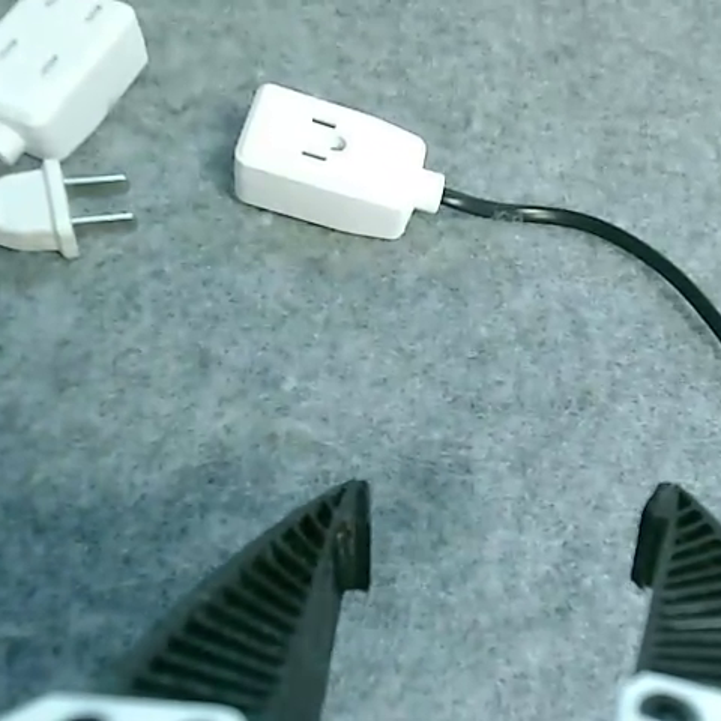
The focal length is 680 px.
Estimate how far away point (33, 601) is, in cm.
14.6
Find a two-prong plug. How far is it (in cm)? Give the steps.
Location: (20, 211)
Edge pixels: (26, 249), (36, 170)
Size in pixels = √((36 − 26)² + (249 − 170)²) = 80 px
True size ≈ 2.1 cm
Depth = focal length × true size ÷ size in pixels = 680 × 2.1 ÷ 80 = 17.9 cm
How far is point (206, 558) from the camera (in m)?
0.156
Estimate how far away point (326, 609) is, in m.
0.106
